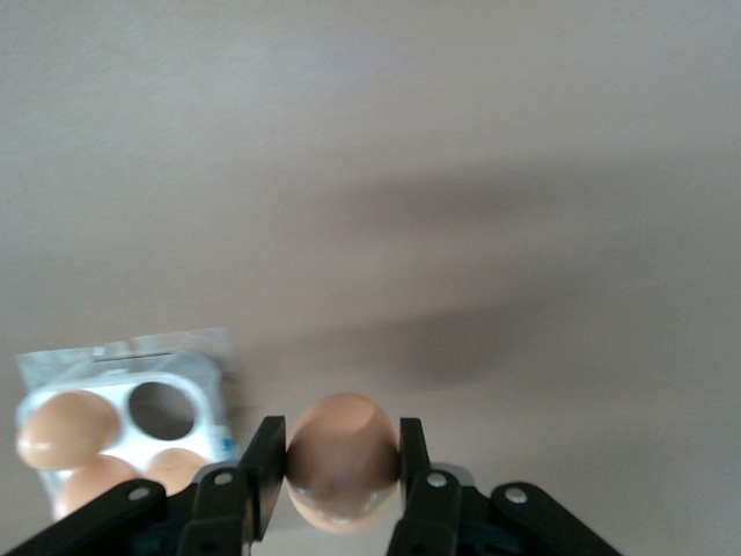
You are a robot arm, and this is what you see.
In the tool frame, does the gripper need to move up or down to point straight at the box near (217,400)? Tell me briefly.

It's down.

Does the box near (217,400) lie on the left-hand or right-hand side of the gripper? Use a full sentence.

The side of the gripper that the box near (217,400) is on is the left.

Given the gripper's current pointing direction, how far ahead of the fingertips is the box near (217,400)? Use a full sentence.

The approach-axis offset between the TCP and the box near (217,400) is 10.2 cm.

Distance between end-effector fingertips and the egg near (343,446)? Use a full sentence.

The Euclidean distance from the gripper fingertips to the egg near (343,446) is 1.7 cm.

